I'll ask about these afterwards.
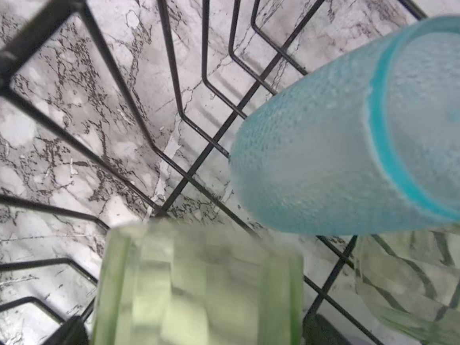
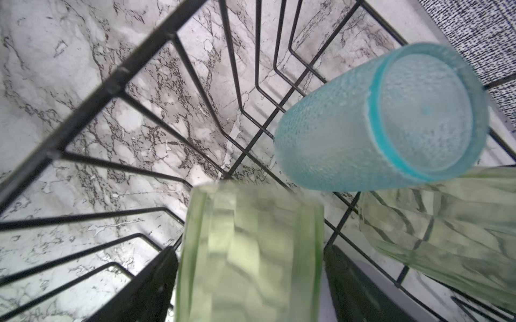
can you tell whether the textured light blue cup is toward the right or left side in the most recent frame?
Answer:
right
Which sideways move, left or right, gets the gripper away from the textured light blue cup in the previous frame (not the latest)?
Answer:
left
